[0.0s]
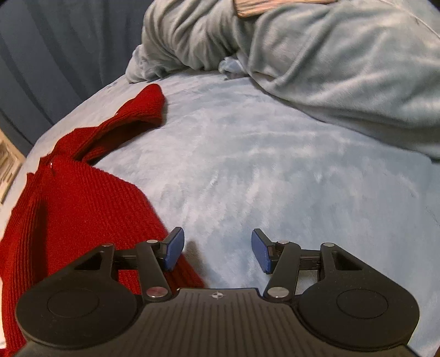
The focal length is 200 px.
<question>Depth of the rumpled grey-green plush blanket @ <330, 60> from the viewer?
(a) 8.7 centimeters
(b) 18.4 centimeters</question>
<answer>b</answer>
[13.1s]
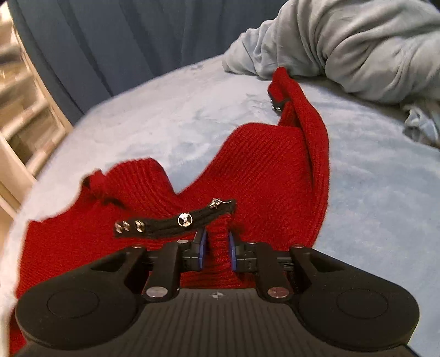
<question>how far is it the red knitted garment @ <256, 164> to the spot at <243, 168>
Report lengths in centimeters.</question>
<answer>1.2 centimeters</answer>
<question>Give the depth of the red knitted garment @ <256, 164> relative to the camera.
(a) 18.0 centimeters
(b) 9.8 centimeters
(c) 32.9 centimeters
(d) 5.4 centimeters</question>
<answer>a</answer>
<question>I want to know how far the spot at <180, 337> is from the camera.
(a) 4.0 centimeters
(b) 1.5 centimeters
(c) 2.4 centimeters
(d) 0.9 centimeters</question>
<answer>a</answer>
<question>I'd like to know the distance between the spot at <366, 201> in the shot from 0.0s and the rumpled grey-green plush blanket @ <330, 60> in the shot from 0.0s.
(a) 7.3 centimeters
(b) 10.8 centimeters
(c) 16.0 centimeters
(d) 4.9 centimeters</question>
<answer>c</answer>
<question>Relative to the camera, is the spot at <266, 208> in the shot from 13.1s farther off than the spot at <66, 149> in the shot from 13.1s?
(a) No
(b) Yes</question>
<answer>a</answer>
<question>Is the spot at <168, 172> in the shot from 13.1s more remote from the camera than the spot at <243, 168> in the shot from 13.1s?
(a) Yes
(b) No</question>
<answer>a</answer>
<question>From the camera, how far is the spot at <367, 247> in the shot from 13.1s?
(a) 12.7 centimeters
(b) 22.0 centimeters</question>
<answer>a</answer>
